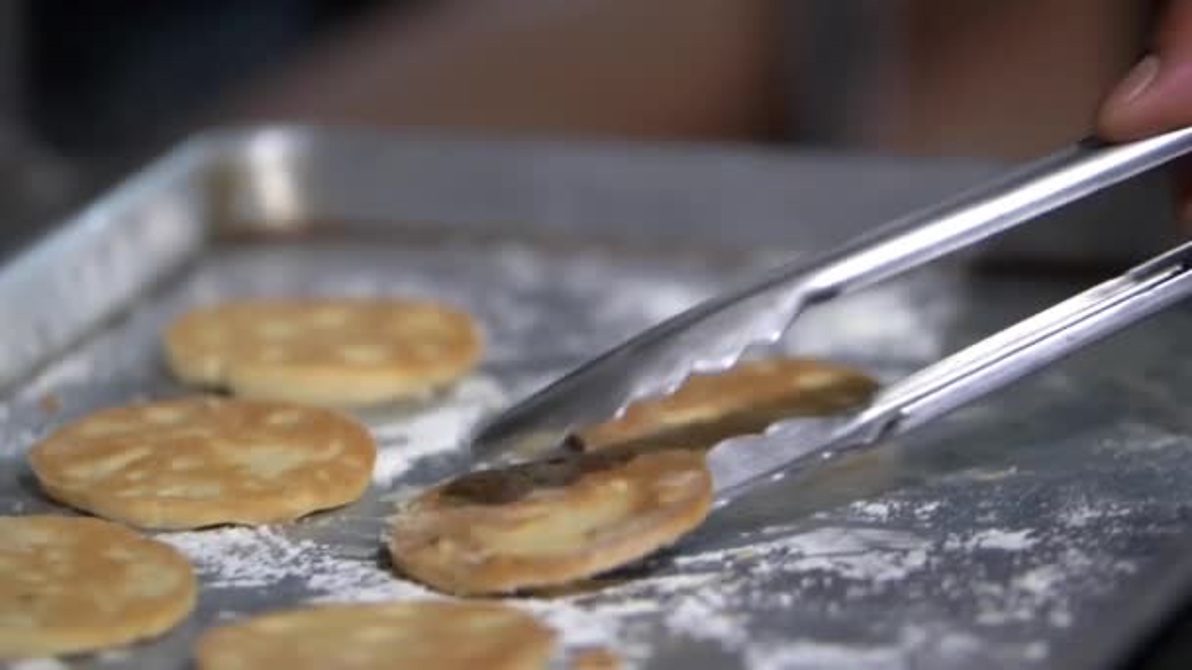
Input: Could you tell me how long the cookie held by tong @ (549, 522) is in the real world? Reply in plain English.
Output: close to 0.067 metres
